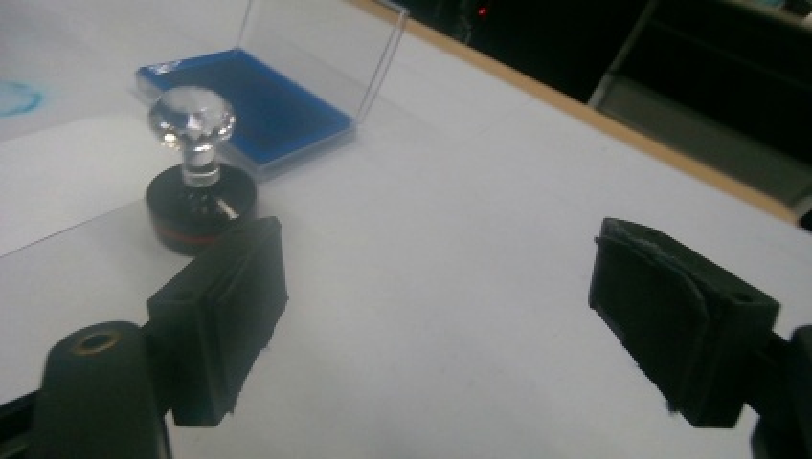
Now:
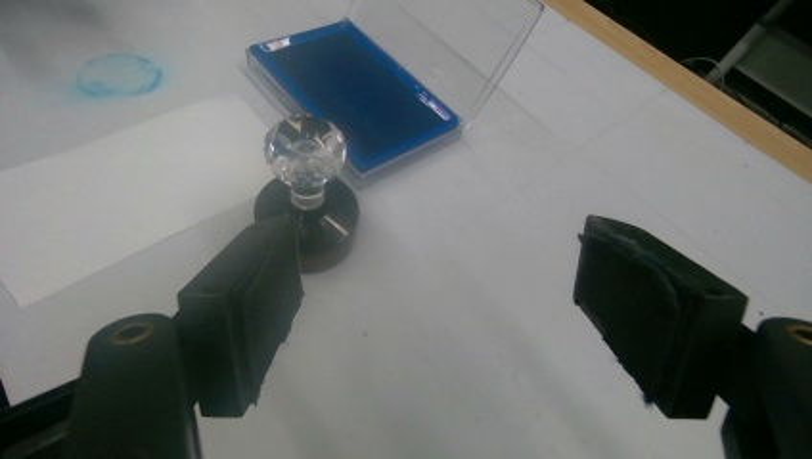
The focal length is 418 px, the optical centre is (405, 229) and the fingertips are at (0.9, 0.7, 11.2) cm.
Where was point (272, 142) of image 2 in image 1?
[157, 112]
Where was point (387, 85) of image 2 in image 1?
[280, 96]
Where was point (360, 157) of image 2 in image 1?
[258, 151]
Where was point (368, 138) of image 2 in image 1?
[264, 137]
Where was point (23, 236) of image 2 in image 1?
out of view
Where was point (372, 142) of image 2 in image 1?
[268, 139]
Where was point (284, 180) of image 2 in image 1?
[176, 162]
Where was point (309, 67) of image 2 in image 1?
[202, 84]
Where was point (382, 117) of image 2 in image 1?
[276, 120]
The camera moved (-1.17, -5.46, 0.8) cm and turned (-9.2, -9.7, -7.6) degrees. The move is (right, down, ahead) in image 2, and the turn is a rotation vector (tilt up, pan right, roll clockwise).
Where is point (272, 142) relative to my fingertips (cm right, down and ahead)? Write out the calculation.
Same point in image 1: (157, 112)
Lens distortion: small
Without the rotation = (157, 112) rotated by (9.2, 9.7, 7.6) degrees = (254, 21)
Shift in y = 21 - 142 = -121 px
Pixels from centre = 21 - 229 = -208 px
Depth = (focal length * move down - pixels from centre * move ahead) / shift = (418 * (-5.46) - (-208) * 0.8) / (-121) = (-2282.28 - (-166.4)) / (-121) = -2115.88 / (-121) = 17.5 cm
Right of the camera = (x - centre x) * depth / focal length = (272 - 405) * 17.5 / 418 = -5.6 cm
Down from the camera = (y - centre y) * depth / focal length = (142 - 229) * 17.5 / 418 = -3.6 cm
Offset = (right, down, depth) - fingertips = (-5.6, -3.6, 17.5) - (0.9, 0.7, 11.2) = (-6.5, -4.3, 6.3) cm
Would the fingertips close on that exact spot? no
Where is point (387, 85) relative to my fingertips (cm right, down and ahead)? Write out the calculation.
Same point in image 1: (280, 96)
Lens distortion: small
Without the rotation = (280, 96) rotated by (9.2, 9.7, 7.6) degrees = (372, 12)
Shift in y = 12 - 85 = -73 px
Pixels from centre = 12 - 229 = -217 px
Depth = (focal length * move down - pixels from centre * move ahead) / shift = (418 * (-5.46) - (-217) * 0.8) / (-73) = (-2282.28 - (-173.6)) / (-73) = -2108.68 / (-73) = 28.9 cm
Right of the camera = (x - centre x) * depth / focal length = (387 - 405) * 28.9 / 418 = -1.2 cm
Down from the camera = (y - centre y) * depth / focal length = (85 - 229) * 28.9 / 418 = -10.0 cm
Offset = (right, down, depth) - fingertips = (-1.2, -10.0, 28.9) - (0.9, 0.7, 11.2) = (-2.1, -10.7, 17.7) cm
Would the fingertips close on that exact spot? no
